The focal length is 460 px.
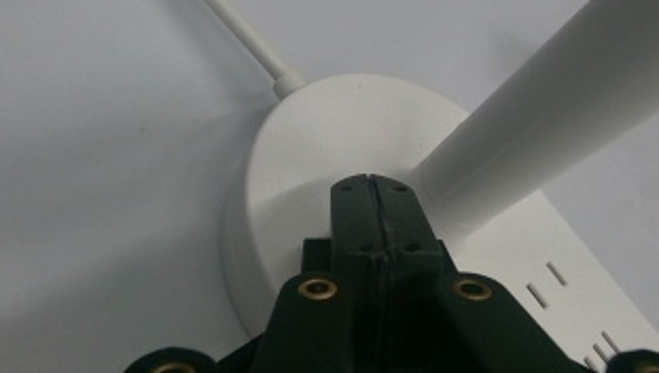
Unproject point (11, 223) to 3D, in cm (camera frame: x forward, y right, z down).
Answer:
(11.4, -8.0, 0.9)

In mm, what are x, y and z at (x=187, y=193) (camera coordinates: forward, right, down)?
(136, -42, 2)

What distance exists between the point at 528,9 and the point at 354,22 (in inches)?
5.40

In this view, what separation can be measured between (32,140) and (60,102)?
1.5 centimetres

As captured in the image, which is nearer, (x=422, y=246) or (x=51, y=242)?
(x=422, y=246)

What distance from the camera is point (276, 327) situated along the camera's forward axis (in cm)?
6.3

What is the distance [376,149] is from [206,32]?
0.08 meters

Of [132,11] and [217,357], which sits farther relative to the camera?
[132,11]

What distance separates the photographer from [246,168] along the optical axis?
0.11 metres

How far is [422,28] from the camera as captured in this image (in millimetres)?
225

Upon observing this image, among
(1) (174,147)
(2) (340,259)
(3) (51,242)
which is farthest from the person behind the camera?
(1) (174,147)

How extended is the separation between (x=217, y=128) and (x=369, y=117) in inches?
2.00

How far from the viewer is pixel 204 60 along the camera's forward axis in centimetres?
16.2

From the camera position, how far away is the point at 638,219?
0.729ft

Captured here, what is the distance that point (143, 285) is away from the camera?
4.68 inches

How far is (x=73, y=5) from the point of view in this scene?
151 mm

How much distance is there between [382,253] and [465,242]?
6.0cm

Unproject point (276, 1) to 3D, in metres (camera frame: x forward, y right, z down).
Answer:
(0.193, -0.022, -0.078)

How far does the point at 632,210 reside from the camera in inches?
8.81

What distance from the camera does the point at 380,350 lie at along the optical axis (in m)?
0.08

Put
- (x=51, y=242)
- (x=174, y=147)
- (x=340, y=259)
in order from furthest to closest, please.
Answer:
1. (x=174, y=147)
2. (x=51, y=242)
3. (x=340, y=259)
